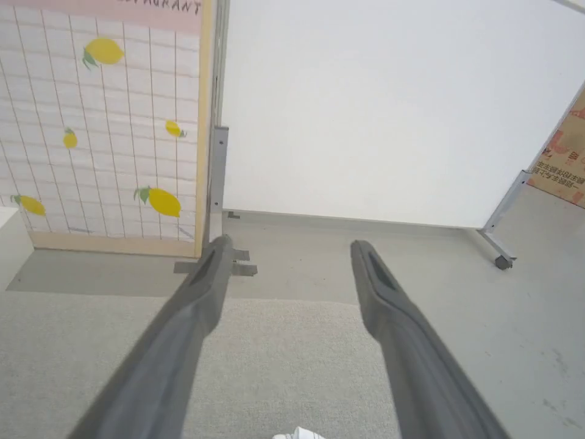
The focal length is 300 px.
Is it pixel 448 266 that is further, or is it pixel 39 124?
pixel 448 266

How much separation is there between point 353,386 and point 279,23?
0.809m

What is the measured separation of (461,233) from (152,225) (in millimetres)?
1257

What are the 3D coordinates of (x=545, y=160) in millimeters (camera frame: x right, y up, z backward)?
(1588, 373, -1899)

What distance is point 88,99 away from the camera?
622mm

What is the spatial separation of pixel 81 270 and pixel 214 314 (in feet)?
3.065

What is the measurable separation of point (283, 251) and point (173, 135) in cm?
52.9

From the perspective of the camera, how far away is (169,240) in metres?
0.870

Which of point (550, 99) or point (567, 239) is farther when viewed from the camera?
point (567, 239)

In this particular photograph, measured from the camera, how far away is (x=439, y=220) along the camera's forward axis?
1.233m

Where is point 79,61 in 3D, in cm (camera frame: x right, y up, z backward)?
(-43.3, 32.1, -57.8)

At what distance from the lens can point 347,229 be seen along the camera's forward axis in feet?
4.012

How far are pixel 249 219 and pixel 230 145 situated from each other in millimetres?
326

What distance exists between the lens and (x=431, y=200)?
1.164 metres

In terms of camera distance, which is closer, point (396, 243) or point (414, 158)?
point (414, 158)

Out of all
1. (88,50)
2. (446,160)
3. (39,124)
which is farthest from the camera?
(446,160)

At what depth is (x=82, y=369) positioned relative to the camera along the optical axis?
0.934ft

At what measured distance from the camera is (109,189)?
2.461 ft

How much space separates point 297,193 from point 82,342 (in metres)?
0.822

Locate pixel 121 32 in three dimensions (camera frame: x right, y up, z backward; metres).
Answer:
(-0.335, 0.368, -0.562)

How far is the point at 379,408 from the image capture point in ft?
1.062

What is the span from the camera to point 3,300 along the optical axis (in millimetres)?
333

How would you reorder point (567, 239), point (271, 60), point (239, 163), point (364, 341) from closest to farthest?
point (364, 341) → point (271, 60) → point (239, 163) → point (567, 239)
